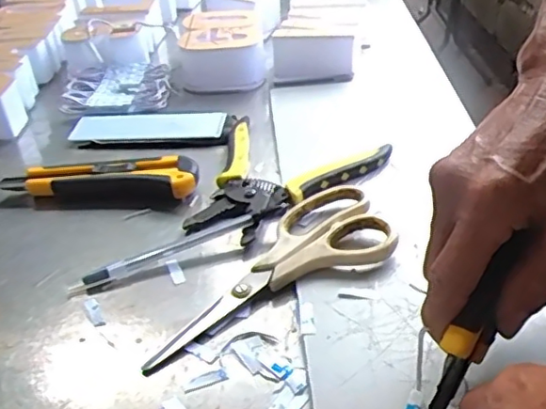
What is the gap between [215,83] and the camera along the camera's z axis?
2.121 feet

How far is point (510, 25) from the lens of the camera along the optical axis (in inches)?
93.77

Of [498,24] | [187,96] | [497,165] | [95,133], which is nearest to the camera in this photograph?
[497,165]

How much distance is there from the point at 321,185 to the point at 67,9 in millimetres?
448

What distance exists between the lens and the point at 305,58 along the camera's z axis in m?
0.64

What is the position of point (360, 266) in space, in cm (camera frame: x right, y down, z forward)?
(5.5, 4.0, 39.4)

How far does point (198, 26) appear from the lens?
2.185 feet

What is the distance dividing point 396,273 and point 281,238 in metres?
0.08

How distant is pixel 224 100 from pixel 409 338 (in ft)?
1.17

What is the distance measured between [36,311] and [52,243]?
0.07 metres

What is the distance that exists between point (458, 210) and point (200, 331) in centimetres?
16.6

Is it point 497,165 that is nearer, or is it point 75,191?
point 497,165

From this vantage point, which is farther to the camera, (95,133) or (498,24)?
(498,24)

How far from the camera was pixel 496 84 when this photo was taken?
7.805 feet

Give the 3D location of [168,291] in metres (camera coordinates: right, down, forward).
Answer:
(-0.067, 0.055, 0.397)

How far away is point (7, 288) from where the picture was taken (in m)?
0.41

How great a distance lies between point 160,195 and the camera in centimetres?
46.9

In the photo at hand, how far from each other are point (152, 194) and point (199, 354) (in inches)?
6.23

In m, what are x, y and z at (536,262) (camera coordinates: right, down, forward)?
(0.121, 0.027, 0.281)

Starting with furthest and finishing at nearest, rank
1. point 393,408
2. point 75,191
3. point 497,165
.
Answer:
point 75,191, point 393,408, point 497,165

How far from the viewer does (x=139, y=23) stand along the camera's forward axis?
2.224ft

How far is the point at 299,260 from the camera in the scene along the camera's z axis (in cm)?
38.9

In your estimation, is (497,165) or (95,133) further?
(95,133)
